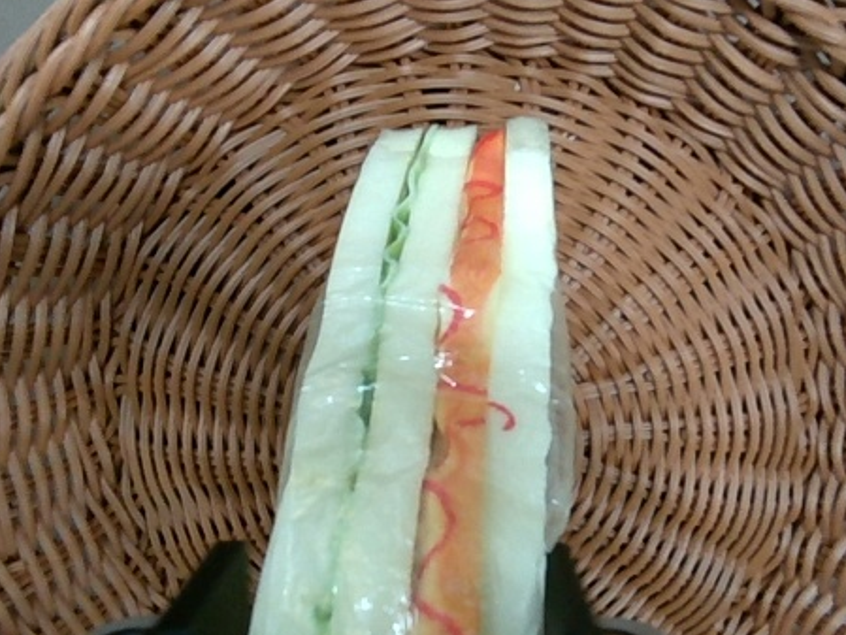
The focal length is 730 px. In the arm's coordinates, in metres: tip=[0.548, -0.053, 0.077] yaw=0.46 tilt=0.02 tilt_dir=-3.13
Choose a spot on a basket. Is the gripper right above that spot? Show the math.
Basket: pixel (784, 255)
Spot straight below the gripper: (395, 573)
Gap right in the picture ≈ 0.111 m
Gap up in the picture ≈ 0.067 m
Picture right, in the arm's axes = (cos(yaw), sin(yaw)) = (cos(0.46), sin(0.46)) = (0.896, 0.444)
Picture up, in the arm's axes = (-sin(yaw), cos(yaw)) = (-0.444, 0.896)
Move = gap right × picture right + gap up × picture up = 0.111 × (0.896, 0.444) + 0.067 × (-0.444, 0.896) = (0.070, 0.109) m
Target = tip + move = (0.548, -0.053) + (0.070, 0.109) = (0.618, 0.056) m
Length of the move = √(0.070² + 0.109²) = 0.130 m
Lined up (within 0.02 m)? 0.130 ≥ 0.02, so no
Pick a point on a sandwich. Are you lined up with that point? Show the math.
Sandwich: pixel (436, 445)
Spot straight below the gripper: (395, 573)
Gap right in the picture ≈ 0.011 m
Gap up in the picture ≈ 0.037 m
Picture right, in the arm's axes = (cos(yaw), sin(yaw)) = (cos(0.46), sin(0.46)) = (0.896, 0.444)
Picture up, in the arm's axes = (-sin(yaw), cos(yaw)) = (-0.444, 0.896)
Move = gap right × picture right + gap up × picture up = 0.011 × (0.896, 0.444) + 0.037 × (-0.444, 0.896) = (-0.007, 0.038) m
Target = tip + move = (0.548, -0.053) + (-0.007, 0.038) = (0.541, -0.015) m
Length of the move = √((-0.007)² + 0.038²) = 0.039 m
Lined up (within 0.02 m)? 0.039 ≥ 0.02, so no
